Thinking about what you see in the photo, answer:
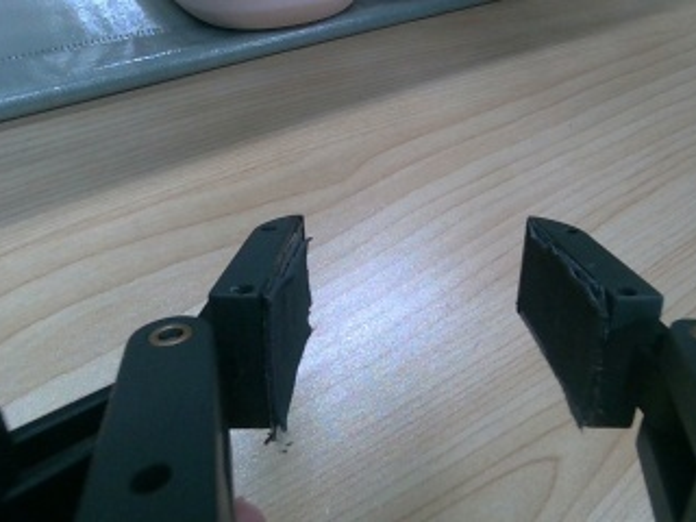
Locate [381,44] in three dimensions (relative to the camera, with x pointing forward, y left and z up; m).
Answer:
(0.231, -0.017, 0.107)

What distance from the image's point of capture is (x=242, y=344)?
0.079 m

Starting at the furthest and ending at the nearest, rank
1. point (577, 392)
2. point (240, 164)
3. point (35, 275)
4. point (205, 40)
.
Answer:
point (205, 40) → point (240, 164) → point (35, 275) → point (577, 392)

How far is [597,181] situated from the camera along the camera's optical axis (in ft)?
0.669

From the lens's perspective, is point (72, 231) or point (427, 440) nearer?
point (427, 440)

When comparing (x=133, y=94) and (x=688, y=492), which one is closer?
(x=688, y=492)

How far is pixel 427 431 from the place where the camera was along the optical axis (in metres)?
0.139

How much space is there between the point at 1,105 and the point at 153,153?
2.09 inches

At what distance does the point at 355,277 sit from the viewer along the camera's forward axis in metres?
0.163

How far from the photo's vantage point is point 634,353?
7.4cm

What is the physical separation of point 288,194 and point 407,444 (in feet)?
0.318

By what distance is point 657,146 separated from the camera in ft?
0.729

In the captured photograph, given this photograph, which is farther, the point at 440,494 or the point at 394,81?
the point at 394,81

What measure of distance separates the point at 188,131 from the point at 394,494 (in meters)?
0.148

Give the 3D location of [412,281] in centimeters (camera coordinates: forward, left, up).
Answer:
(16.5, -2.3, -0.7)

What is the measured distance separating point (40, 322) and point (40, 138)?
0.073 meters

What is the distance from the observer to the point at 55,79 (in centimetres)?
18.4

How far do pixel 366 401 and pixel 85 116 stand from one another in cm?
14.8

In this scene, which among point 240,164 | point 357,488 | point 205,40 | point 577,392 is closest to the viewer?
point 577,392

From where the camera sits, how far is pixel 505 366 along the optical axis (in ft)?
0.502

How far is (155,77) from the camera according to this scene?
19.5cm

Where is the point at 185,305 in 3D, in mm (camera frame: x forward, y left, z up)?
(151, 50, -14)

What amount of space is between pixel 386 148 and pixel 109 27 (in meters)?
0.126
